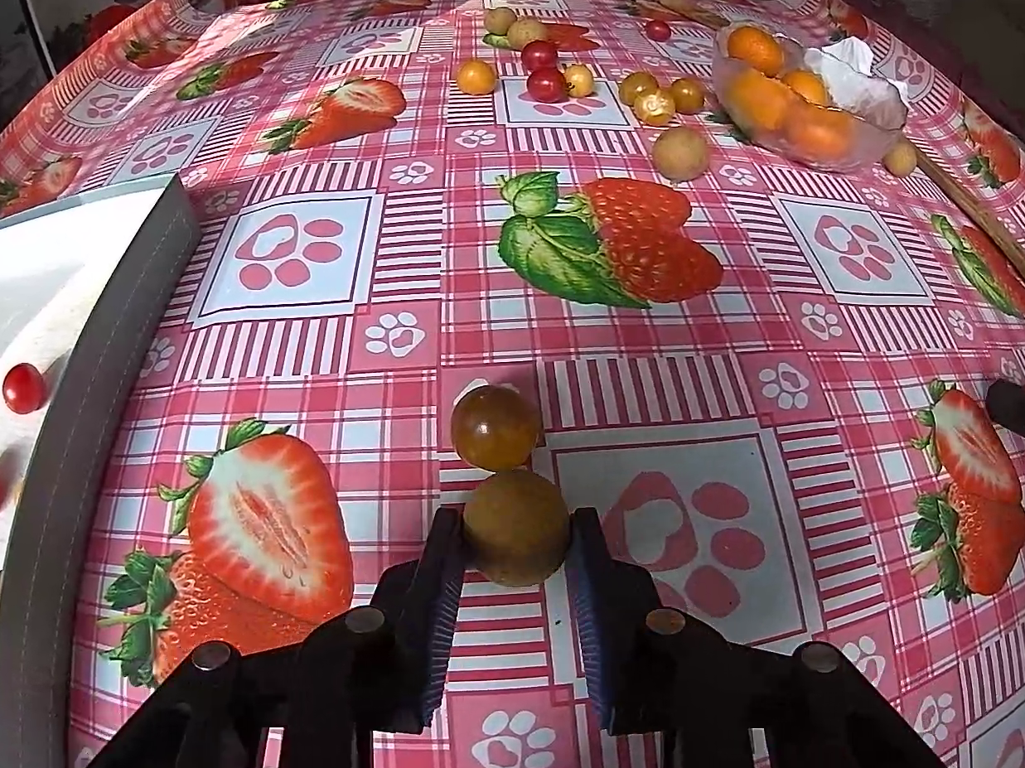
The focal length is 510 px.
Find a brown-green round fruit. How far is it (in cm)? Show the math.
Position in the image: (514, 519)
Edge pixels: (516, 469), (516, 586)
Size in pixels = 586 - 469 = 117 px
Physical size: about 2.7 cm
Depth = focal length * physical size / size in pixels = 510 * 2.7 / 117 = 11.8 cm
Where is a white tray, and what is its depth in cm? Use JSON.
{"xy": [95, 272], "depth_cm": 17.7}
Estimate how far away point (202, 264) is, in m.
0.183
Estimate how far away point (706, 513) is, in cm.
13.2
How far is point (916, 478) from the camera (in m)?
0.137
